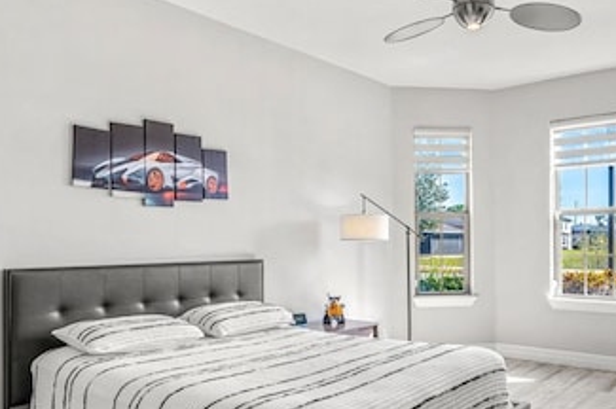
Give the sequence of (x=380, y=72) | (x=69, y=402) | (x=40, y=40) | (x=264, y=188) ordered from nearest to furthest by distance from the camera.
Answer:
(x=69, y=402)
(x=40, y=40)
(x=264, y=188)
(x=380, y=72)

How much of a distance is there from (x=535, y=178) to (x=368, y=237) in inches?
75.8

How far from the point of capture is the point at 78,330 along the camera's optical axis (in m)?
2.97

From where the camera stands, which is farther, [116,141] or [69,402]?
[116,141]

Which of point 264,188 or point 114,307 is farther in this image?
point 264,188

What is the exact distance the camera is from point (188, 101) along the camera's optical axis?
12.8ft

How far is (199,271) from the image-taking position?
12.3ft

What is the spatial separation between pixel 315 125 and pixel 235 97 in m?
0.81

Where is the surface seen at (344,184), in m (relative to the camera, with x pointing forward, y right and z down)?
(4.96, 0.34, -0.17)

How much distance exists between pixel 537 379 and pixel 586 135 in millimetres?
2246

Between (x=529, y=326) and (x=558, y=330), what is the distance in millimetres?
286

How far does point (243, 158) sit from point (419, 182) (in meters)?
2.05

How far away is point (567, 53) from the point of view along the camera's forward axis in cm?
435

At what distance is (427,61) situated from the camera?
472cm

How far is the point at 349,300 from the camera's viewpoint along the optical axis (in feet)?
16.2

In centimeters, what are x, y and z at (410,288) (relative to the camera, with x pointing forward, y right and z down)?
(518, 97, 79)

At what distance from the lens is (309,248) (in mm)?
4623

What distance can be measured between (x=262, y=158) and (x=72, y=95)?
1.34 m

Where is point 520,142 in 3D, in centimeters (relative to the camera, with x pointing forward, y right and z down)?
(527, 206, -60)

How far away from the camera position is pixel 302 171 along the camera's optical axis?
15.1 feet

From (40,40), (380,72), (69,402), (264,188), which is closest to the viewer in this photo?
(69,402)

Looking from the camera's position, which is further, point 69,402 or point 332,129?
point 332,129

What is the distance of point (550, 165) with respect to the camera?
506 centimetres
